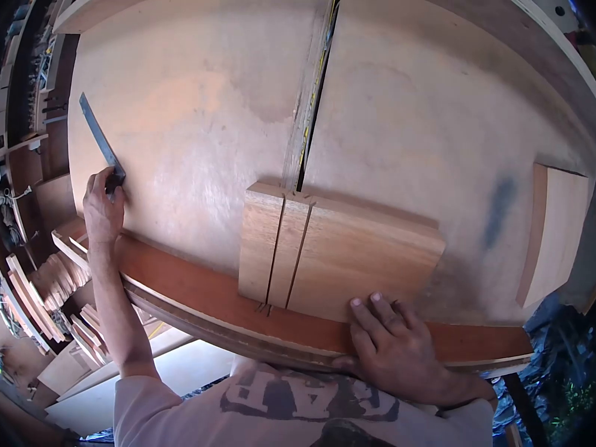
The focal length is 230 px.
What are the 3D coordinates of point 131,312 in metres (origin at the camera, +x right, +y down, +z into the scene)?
(-0.282, 0.154, 0.293)

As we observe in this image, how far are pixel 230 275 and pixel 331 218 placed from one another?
0.687 ft

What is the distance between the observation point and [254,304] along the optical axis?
0.325 meters

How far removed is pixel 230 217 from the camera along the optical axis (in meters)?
0.319

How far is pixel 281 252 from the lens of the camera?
287 millimetres

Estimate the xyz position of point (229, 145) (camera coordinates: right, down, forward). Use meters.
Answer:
(-0.088, -0.100, 0.275)

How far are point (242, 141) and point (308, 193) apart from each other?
106 mm

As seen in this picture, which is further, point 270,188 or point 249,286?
point 249,286

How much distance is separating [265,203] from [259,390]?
21.9 cm

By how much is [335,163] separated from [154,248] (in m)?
0.368

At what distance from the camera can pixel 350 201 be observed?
27.6cm

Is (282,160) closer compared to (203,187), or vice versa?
(282,160)

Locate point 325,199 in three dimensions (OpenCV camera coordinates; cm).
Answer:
(3.3, -3.0, 28.0)

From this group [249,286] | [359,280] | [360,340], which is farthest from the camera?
[249,286]

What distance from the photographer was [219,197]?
0.309 m

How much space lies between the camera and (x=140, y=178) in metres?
0.318

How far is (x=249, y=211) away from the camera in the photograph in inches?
10.53

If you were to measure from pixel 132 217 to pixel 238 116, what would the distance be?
0.292m

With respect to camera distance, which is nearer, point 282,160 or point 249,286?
point 282,160

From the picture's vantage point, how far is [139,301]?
294mm

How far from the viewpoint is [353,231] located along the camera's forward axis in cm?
25.7

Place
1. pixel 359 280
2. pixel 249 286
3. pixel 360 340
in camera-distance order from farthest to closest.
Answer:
pixel 249 286 → pixel 359 280 → pixel 360 340

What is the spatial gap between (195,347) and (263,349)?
1699 mm
